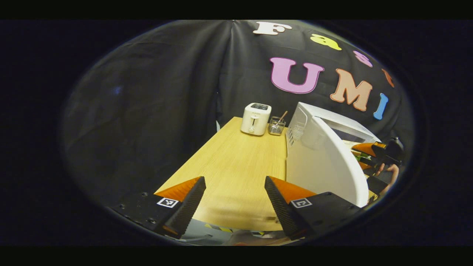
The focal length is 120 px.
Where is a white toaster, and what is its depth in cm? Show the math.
Position in the image: (257, 113)
Opposite edges: (243, 115), (267, 121)
Size in the image = √((267 − 243)² + (121 − 115)²) = 25 px
True size ≈ 11.7 cm
Depth = focal length × true size / size in the image = 120 × 11.7 / 25 = 56.2 cm
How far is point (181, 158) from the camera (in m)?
0.606
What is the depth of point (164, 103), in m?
0.398
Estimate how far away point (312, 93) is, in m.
0.555
